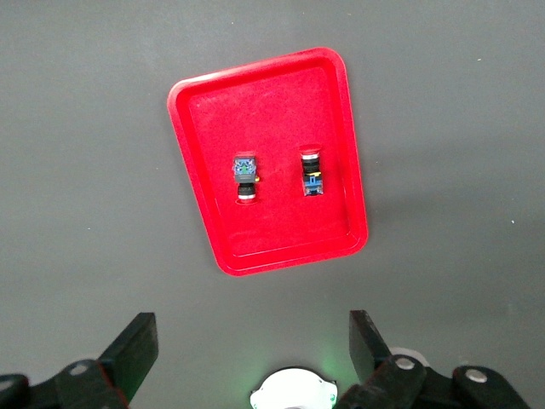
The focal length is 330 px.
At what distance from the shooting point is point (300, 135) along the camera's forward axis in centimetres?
52.7

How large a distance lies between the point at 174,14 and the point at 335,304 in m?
0.558

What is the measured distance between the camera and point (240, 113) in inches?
20.26

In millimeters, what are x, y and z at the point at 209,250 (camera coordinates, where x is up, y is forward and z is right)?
(-77, 596, -119)

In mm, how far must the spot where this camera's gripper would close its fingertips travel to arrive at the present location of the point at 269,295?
476

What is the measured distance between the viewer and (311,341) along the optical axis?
66.8 centimetres

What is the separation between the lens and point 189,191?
55.7 centimetres

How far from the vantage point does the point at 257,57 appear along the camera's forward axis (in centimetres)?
48.7

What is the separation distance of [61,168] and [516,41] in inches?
28.85

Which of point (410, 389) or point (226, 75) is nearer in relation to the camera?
point (410, 389)

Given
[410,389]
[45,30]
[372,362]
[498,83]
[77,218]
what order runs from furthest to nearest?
[77,218] → [498,83] → [45,30] → [372,362] → [410,389]

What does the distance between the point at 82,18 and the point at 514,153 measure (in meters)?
0.698

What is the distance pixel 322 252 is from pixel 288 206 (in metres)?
0.101

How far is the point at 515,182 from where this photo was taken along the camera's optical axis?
0.557m

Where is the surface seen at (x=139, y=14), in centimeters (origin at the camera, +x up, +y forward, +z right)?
(27.6, 46.5, -19.3)

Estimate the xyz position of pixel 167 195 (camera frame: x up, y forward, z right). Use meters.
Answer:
(0.021, 0.559, -0.183)

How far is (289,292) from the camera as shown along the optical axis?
62.8 centimetres

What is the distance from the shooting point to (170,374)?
69.5 centimetres

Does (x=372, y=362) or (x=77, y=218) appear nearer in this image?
(x=372, y=362)

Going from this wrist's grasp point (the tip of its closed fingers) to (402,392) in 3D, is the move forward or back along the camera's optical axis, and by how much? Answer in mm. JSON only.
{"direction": "back", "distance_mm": 73}

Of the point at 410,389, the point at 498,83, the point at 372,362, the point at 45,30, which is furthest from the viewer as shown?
the point at 498,83

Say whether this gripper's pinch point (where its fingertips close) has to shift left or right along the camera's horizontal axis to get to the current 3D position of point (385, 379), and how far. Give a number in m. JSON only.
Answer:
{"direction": "right", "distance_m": 0.043}

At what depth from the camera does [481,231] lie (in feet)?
1.929

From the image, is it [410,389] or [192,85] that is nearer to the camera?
[410,389]

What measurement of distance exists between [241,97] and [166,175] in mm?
177

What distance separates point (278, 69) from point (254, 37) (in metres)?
0.057

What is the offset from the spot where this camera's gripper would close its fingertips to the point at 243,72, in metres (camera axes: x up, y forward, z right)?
(0.260, 0.316, -0.036)
